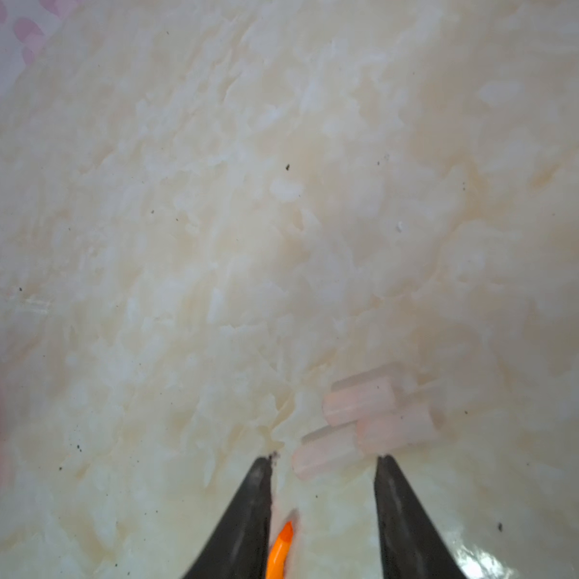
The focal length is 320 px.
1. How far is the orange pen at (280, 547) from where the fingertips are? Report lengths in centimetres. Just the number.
10.2
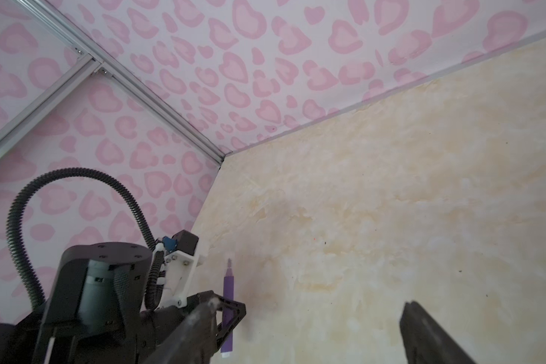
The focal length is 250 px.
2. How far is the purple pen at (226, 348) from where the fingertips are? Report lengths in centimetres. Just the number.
32.6
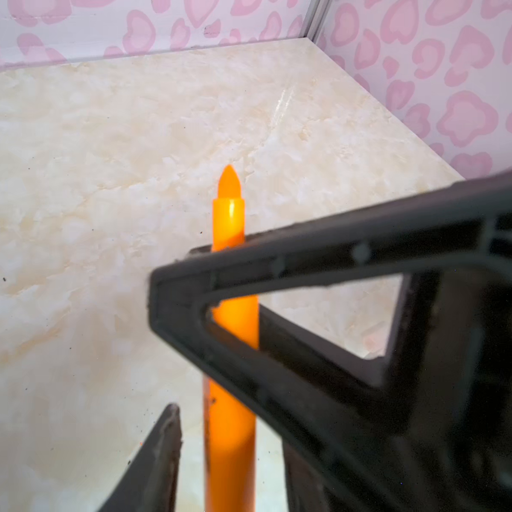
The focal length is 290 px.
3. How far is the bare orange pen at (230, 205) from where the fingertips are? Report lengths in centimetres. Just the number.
6.5
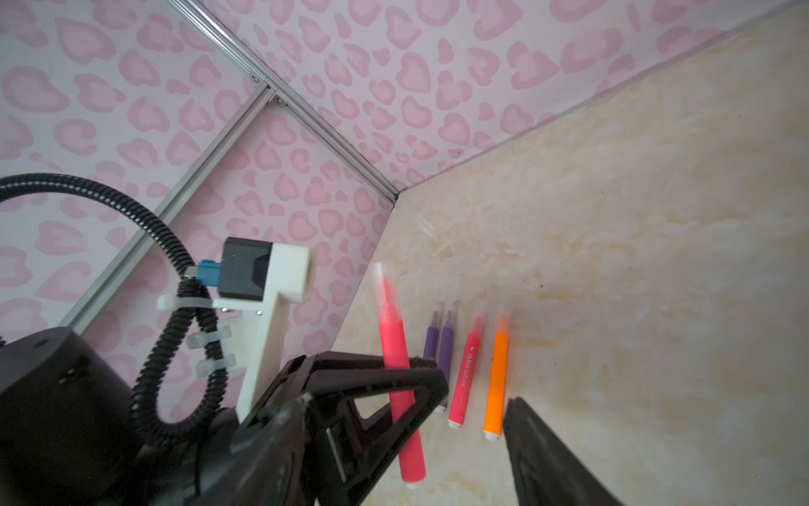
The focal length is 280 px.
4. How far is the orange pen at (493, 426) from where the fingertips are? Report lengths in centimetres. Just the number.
22.9
